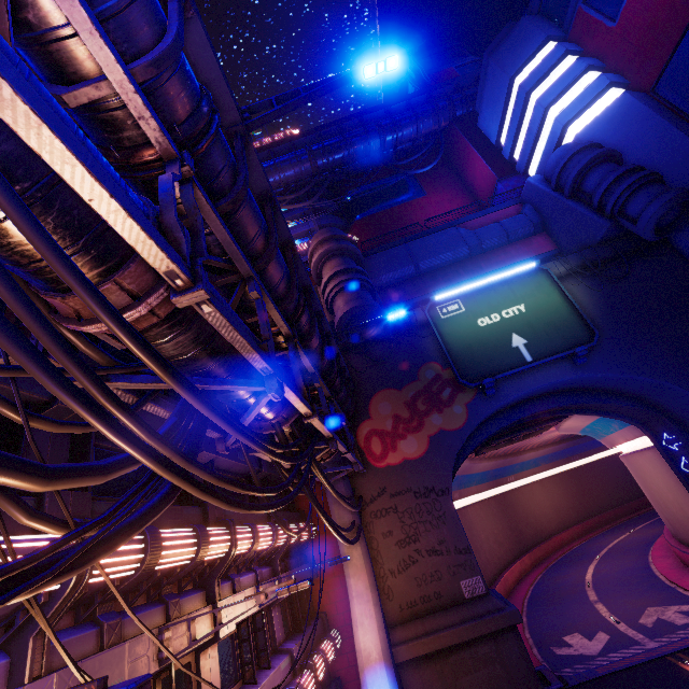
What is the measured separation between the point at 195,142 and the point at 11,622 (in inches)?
290

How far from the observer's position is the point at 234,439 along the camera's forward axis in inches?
286

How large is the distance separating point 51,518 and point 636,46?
3463cm

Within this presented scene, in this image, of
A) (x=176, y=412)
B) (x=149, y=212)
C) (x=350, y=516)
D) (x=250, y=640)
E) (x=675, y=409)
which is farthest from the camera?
(x=675, y=409)

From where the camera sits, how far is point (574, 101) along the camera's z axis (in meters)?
24.8

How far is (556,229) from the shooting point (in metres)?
23.6

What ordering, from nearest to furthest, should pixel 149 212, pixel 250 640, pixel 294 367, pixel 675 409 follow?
pixel 149 212 < pixel 294 367 < pixel 250 640 < pixel 675 409

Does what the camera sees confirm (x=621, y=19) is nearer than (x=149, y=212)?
No

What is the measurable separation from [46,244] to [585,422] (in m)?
30.6

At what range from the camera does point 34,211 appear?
2.70 m

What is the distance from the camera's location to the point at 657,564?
2608cm

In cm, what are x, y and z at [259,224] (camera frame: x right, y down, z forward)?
(-170, -241, 692)

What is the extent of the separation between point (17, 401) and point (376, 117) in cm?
4442

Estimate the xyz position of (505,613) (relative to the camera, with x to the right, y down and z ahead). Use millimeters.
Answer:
(6398, 10678, 13695)

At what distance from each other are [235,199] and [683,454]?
25722 mm

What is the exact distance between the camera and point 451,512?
16156 mm

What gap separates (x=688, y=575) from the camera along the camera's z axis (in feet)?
73.5

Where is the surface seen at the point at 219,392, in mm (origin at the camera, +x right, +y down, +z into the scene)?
(-2199, 840, 6039)

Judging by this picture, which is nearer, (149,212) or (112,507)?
(112,507)

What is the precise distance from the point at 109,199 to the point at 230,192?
11.3 feet

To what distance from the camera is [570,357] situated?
1845 cm

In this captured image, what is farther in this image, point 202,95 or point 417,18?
point 417,18

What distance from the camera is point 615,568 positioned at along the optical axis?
28719 mm
